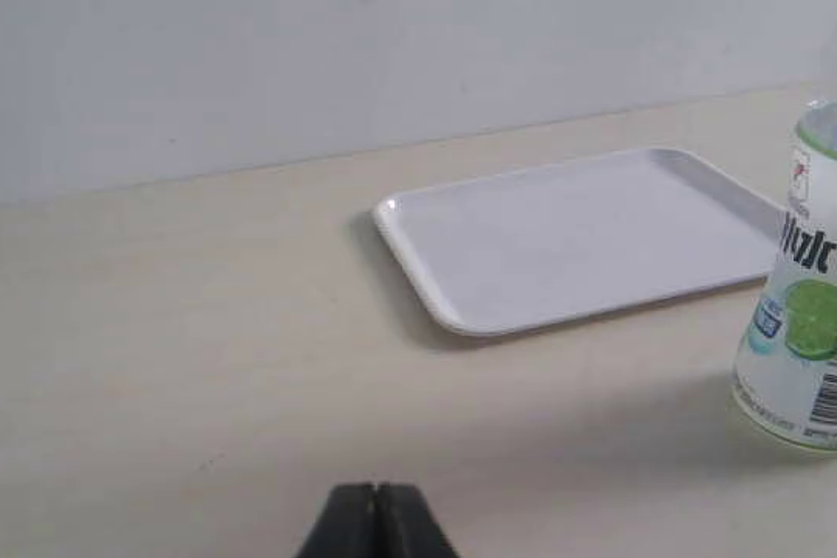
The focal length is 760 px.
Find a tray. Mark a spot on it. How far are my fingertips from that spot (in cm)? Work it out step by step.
Where the fingertips would meet: at (385, 542), depth ≈ 12.0 cm
Tray: at (575, 240), depth ≈ 53.0 cm
Forward = object depth - fingertip depth = 53.0 - 12.0 = 41.0 cm
Right of the fingertips ≈ 13.7 cm
Down from the fingertips ≈ -10.0 cm
Total distance = sqrt(forward^2 + right^2 + down^2) = sqrt(41.0^2 + 13.7^2 + (-10.0)^2) = 44.4 cm
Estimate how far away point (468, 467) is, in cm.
36.2
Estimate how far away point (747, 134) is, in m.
0.657
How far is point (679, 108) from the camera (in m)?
0.718
